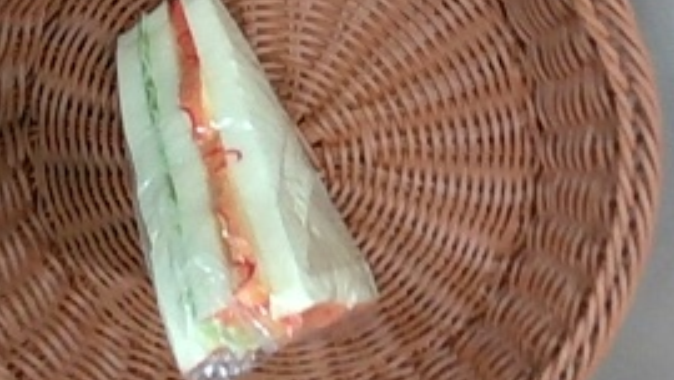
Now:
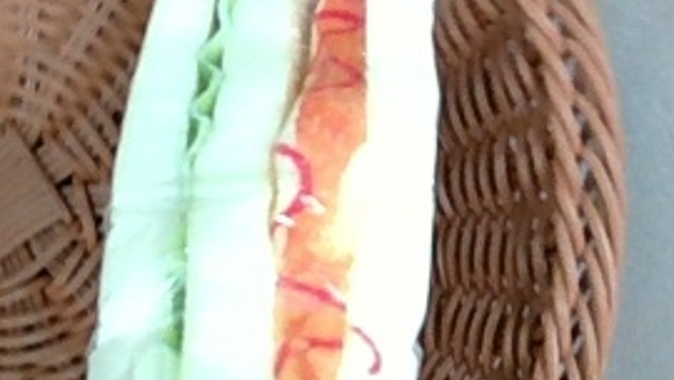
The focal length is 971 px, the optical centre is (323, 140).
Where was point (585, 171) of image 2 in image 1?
[636, 160]
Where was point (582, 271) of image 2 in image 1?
[631, 217]
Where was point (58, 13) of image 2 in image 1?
[311, 39]
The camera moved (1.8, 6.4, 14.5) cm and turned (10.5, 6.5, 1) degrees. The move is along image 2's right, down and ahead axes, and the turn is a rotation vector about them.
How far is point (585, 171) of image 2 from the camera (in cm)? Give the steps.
Match in image 1: (636, 160)
Lens distortion: small
Without the rotation = (636, 160) rotated by (-10.5, -6.5, -1) degrees = (525, 333)
Shift in y = 333 - 171 = 162 px
Pixels from centre = 333 - 140 = 193 px
Depth = (focal length × move down - pixels from centre × move ahead) / shift = (971 × 6.4 - 193 × 14.5) / 162 = (6214.4 - 2798.5) / 162 = 3415.9 / 162 = 21.1 cm
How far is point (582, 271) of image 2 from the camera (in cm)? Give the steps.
Match in image 1: (631, 217)
Lens distortion: small
Without the rotation = (631, 217) rotated by (-10.5, -6.5, -1) degrees = (524, 391)
Shift in y = 391 - 271 = 120 px
Pixels from centre = 391 - 140 = 251 px
Depth = (focal length × move down - pixels from centre × move ahead) / shift = (971 × 6.4 - 251 × 14.5) / 120 = (6214.4 - 3639.5) / 120 = 2574.9 / 120 = 21.5 cm
